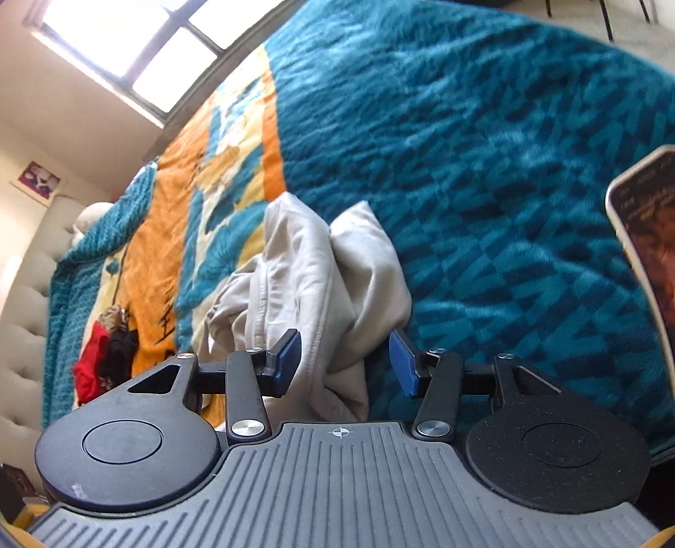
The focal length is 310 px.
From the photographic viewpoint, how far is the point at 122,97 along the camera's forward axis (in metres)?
1.57

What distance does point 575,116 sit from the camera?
0.612 feet

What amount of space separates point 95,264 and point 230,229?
121.4 cm

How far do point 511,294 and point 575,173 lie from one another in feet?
0.36

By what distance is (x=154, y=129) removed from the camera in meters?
1.84

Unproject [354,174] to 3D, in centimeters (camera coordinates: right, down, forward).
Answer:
(1.0, -10.6, 35.7)

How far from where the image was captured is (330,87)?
1.676ft

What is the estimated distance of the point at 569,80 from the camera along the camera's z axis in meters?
0.19

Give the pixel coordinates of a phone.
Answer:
(649, 235)

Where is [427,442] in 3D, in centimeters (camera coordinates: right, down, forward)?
(1.6, 3.4, 5.3)

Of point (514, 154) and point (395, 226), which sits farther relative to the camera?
point (395, 226)

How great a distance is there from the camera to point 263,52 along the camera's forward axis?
1111mm

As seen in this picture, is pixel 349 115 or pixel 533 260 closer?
pixel 533 260

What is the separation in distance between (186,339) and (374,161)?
0.40 m

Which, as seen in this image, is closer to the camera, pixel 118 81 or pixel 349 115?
pixel 349 115

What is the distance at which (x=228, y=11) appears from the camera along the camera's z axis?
4.877ft

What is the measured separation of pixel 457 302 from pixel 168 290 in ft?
1.93

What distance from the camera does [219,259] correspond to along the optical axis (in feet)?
1.58
